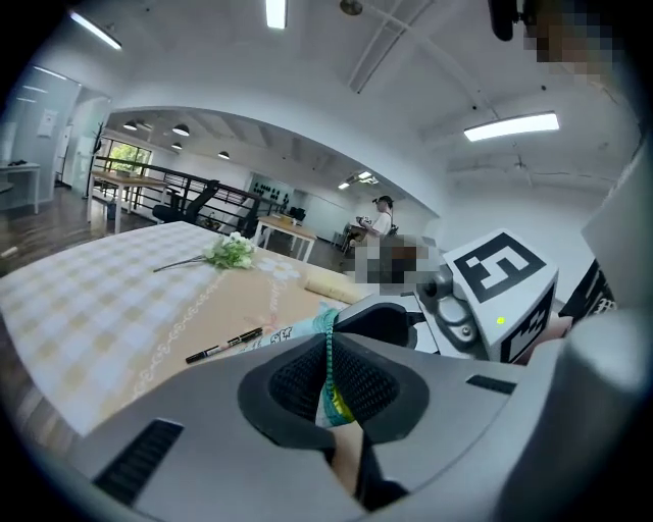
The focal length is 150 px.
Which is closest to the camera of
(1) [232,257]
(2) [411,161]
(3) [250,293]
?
(3) [250,293]

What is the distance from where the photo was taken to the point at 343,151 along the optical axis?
2306mm

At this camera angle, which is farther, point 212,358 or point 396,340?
point 212,358

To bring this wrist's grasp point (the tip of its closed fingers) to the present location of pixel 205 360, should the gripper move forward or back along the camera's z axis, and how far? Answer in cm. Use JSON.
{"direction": "forward", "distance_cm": 5.7}

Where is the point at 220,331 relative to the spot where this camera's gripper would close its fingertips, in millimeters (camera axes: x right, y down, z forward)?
(-194, 75, 118)

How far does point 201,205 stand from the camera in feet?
5.61

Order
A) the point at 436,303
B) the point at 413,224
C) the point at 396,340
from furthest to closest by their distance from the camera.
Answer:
the point at 413,224 > the point at 396,340 > the point at 436,303

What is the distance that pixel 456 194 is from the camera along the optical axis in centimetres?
287.5

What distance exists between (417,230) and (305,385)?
442.1 centimetres

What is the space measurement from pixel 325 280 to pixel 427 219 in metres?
4.05

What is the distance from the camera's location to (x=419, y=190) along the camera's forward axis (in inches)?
109.02

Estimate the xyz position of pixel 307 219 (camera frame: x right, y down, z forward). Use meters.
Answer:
(-0.613, -1.373, 5.120)

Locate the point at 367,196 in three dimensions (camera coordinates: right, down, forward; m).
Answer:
(1.518, -2.301, 5.212)

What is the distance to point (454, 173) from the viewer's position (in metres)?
2.69

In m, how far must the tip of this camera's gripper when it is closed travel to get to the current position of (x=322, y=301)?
0.39

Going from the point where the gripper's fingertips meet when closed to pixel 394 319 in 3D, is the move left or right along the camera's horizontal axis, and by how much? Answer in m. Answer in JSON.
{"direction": "right", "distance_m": 0.060}

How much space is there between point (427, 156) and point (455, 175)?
3.161 feet

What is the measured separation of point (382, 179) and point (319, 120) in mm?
1578

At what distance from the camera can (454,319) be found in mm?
86

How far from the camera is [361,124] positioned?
7.169 feet

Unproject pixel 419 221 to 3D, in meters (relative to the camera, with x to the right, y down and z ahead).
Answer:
(2.501, -1.018, 3.662)

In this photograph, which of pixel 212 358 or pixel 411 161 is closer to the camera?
pixel 212 358

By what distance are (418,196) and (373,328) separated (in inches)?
140.06

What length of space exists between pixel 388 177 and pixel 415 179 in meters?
0.68

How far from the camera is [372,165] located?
2.47 meters

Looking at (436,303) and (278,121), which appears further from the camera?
(278,121)

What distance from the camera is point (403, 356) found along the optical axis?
66 mm
